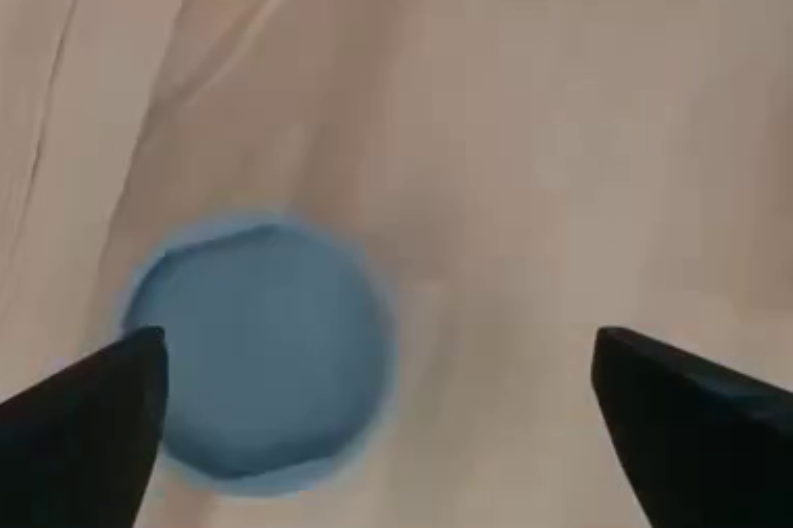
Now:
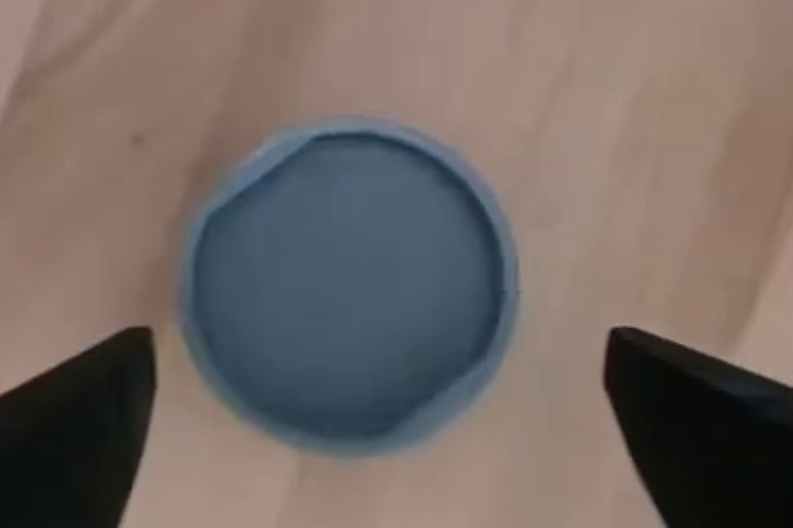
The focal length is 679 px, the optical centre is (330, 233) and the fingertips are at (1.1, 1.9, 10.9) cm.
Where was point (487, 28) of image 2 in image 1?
[541, 42]
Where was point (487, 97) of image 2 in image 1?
[545, 103]
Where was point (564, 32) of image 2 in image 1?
[610, 43]
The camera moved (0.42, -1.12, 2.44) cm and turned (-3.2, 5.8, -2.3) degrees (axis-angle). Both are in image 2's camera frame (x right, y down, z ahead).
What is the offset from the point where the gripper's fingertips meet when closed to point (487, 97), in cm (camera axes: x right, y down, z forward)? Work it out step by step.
Same point in image 1: (545, 103)
Lens distortion: small
Without the rotation = (545, 103) rotated by (3.2, -5.8, 2.3) degrees = (479, 75)
Shift in y = 75 - 97 = -22 px
Pixels from centre = 75 - 233 = -158 px
Depth = (focal length × move down - pixels from centre × move ahead) / shift = (679 × (-1.12) - (-158) × 2.44) / (-22) = (-760.48 - (-385.52)) / (-22) = -374.96 / (-22) = 17.0 cm
Right of the camera = (x - centre x) × depth / focal length = (487 - 330) × 17.0 / 679 = 3.9 cm
Down from the camera = (y - centre y) × depth / focal length = (97 - 233) × 17.0 / 679 = -3.4 cm
Offset = (right, down, depth) - fingertips = (3.9, -3.4, 17.0) - (1.1, 1.9, 10.9) = (2.8, -5.3, 6.1) cm
If I closed now, would that point be between the fingertips? no
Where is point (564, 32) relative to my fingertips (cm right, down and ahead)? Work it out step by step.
Same point in image 1: (610, 43)
Lens distortion: small, but the parallax is too slight for a reliable depth
Depth ≈ 16.2 cm
Right of the camera = (x - centre x) × depth / focal length = (564 - 330) × 16.2 / 679 = 5.6 cm
Down from the camera = (y - centre y) × depth / focal length = (32 - 233) × 16.2 / 679 = -4.8 cm
Offset = (right, down, depth) - fingertips = (5.6, -4.8, 16.2) - (1.1, 1.9, 10.9) = (4.5, -6.7, 5.3) cm
If I closed now, would that point be between the fingertips? no
